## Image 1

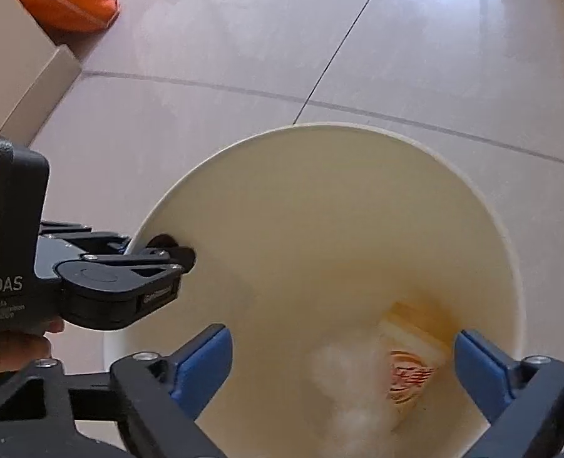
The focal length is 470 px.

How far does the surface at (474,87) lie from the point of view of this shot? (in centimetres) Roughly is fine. Close to 58 cm.
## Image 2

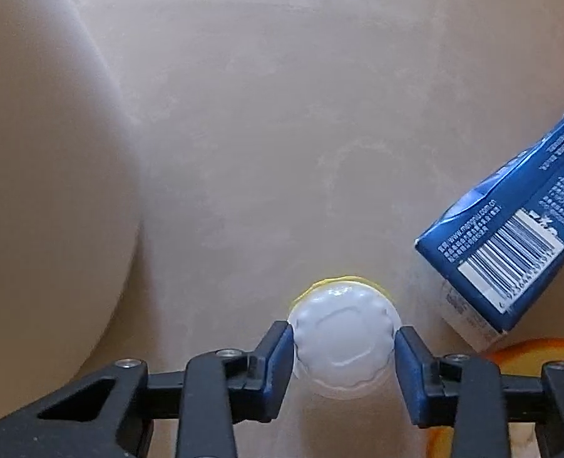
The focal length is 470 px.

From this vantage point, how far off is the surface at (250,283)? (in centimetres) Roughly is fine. Roughly 21 cm from the viewpoint.
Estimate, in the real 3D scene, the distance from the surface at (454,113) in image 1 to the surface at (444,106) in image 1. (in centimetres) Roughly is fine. Roughly 2 cm in a straight line.
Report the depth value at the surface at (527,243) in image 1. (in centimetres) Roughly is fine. About 48 cm.
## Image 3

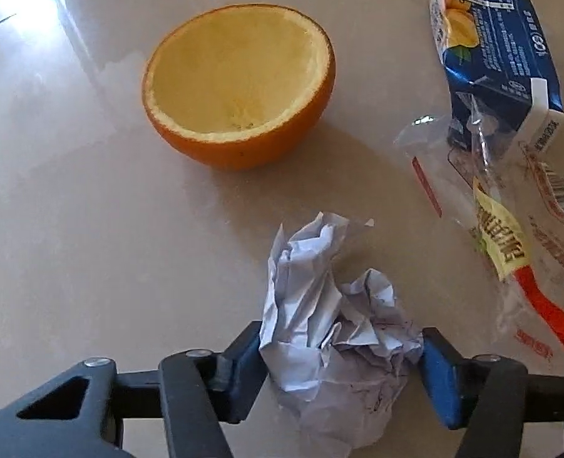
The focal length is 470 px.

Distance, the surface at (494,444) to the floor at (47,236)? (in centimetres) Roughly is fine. Somewhere around 21 cm.
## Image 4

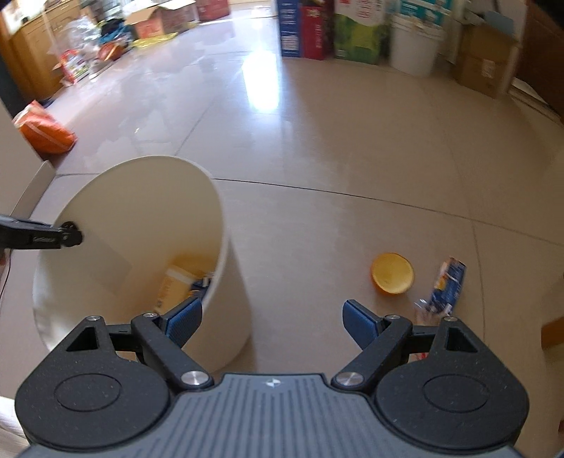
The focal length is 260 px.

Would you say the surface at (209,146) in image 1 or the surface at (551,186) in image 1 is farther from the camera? The surface at (209,146) in image 1 is further away.
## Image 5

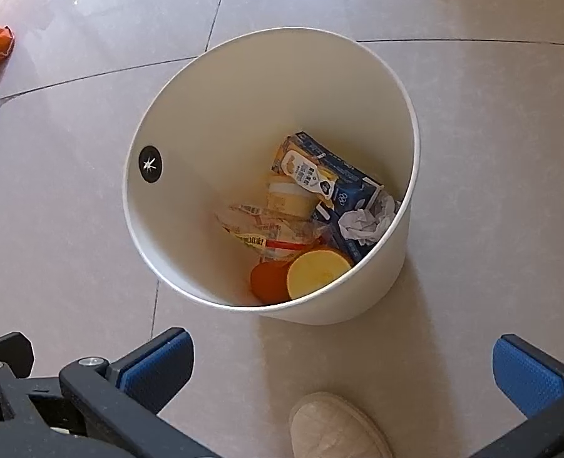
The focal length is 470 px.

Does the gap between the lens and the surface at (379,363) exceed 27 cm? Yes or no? yes
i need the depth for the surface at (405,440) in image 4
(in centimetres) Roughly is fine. It's 4 cm away.
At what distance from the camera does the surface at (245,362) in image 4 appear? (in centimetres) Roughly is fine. About 36 cm.
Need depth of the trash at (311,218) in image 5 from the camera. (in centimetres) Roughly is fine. Around 49 cm.
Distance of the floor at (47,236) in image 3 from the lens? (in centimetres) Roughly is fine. The depth is 21 cm.
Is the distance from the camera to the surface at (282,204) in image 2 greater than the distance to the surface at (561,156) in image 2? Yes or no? yes
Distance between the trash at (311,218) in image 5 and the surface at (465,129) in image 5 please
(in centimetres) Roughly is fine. Around 23 cm, point to point.
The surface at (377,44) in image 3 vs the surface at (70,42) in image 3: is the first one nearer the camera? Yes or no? yes
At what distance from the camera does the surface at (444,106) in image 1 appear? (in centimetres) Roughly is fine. It's roughly 59 cm from the lens.
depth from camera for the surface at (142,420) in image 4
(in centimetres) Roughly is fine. I'd say 4 cm.
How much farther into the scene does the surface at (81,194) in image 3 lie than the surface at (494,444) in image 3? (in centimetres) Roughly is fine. By about 15 cm.
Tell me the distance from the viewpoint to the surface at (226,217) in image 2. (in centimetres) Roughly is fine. The camera is 22 cm from the surface at (226,217) in image 2.
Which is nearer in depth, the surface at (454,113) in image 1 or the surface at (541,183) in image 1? The surface at (541,183) in image 1 sits closer.
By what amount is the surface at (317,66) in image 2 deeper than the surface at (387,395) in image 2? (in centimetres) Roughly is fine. I'd say 5 cm.
